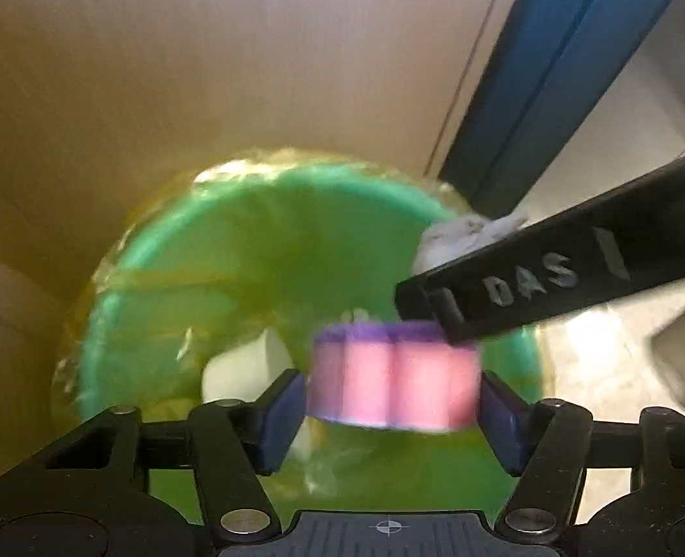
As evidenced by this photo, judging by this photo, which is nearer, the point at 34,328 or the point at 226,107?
the point at 226,107

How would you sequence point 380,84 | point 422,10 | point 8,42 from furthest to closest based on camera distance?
1. point 380,84
2. point 422,10
3. point 8,42

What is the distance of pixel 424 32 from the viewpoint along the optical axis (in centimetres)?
28.7

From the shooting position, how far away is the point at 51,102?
0.708 feet

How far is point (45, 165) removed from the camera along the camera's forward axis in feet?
0.827

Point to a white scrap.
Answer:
(247, 367)

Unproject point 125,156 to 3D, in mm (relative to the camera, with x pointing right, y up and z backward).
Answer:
(-142, 77, -284)

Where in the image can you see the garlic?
(464, 231)

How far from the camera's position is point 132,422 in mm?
90

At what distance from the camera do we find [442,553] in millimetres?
55

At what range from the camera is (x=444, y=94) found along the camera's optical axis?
1.180 feet

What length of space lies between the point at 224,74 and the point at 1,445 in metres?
0.280

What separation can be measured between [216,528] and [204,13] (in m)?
0.236

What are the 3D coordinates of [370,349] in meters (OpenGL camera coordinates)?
(0.008, -0.020, -0.133)

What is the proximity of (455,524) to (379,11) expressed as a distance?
278mm

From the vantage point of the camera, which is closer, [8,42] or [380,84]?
[8,42]

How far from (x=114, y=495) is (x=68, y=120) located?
24.2cm

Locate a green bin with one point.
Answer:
(257,186)

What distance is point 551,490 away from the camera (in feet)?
0.217

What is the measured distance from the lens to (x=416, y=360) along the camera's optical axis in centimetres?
12.9
